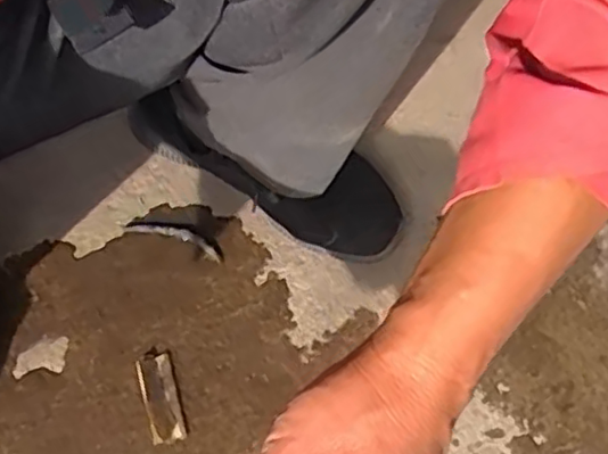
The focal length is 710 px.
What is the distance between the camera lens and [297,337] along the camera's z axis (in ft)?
1.984

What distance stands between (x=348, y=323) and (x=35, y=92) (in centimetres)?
31.3

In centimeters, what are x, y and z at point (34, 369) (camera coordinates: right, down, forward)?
(-22.0, 11.6, 58.3)

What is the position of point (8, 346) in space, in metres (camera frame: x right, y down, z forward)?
(-0.243, 0.098, 0.586)

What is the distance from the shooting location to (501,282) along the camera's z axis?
256 mm

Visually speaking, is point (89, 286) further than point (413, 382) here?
Yes

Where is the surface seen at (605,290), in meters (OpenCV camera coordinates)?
(0.268, 0.057, 0.629)

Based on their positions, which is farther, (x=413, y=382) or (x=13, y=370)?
(x=13, y=370)

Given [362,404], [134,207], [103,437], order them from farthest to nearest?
1. [134,207]
2. [103,437]
3. [362,404]

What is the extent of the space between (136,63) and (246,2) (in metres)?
0.109

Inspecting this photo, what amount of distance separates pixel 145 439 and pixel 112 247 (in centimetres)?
17.0

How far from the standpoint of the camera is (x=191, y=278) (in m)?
0.621

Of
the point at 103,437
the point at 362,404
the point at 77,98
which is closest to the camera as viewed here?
the point at 362,404

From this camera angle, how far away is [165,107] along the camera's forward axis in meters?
0.603

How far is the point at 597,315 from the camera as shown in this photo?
618mm

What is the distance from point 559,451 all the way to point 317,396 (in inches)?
15.18

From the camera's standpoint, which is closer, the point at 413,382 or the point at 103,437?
the point at 413,382

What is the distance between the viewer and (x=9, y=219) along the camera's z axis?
0.638 m

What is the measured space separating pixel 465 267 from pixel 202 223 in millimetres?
415

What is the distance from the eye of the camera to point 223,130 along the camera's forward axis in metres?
0.529

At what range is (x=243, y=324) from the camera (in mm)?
606

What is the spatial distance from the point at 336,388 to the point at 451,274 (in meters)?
0.060

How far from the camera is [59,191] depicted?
2.155ft
